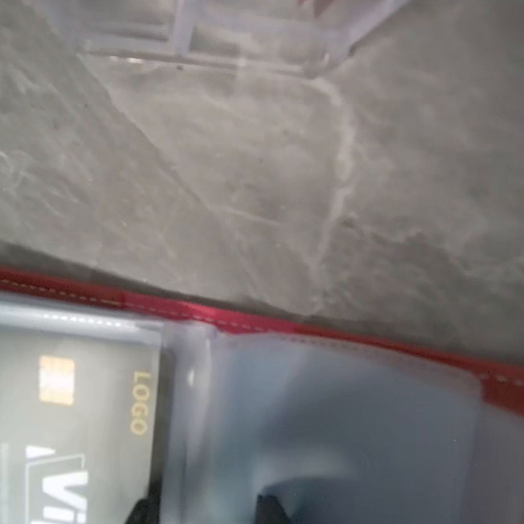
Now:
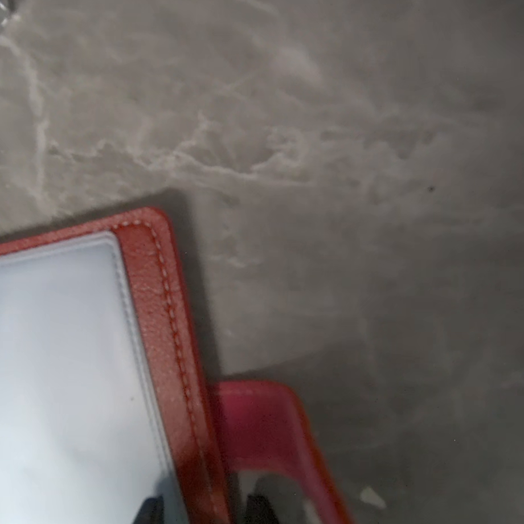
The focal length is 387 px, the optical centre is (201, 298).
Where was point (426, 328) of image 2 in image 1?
out of view
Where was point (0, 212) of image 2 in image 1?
[258, 269]
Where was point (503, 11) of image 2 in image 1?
out of view
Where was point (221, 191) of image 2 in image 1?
out of view
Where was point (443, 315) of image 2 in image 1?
out of view
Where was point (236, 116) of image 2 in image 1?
out of view
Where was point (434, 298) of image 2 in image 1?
out of view
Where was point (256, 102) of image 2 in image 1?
out of view
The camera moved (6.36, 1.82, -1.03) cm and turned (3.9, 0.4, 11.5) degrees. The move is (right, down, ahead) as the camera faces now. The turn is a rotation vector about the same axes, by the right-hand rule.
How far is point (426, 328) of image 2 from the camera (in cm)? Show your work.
In image 1: out of view, so can't triangulate
Estimated depth ≈ 8.2 cm
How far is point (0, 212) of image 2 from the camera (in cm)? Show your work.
In image 1: (258, 269)
Lens distortion: small
With the camera's turn undone = (258, 269) rotated by (-3.9, -0.4, -11.5) degrees = (251, 285)
Shift in x = 251 - 0 = 251 px
Pixels from centre = 251 - 201 = 50 px
Depth = (focal length × move right - pixels from centre × move ahead) / shift = (387 × 6.36 - 50 × (-1.03)) / 251 = (2461.32 - (-51.5)) / 251 = 2512.82 / 251 = 10.0 cm
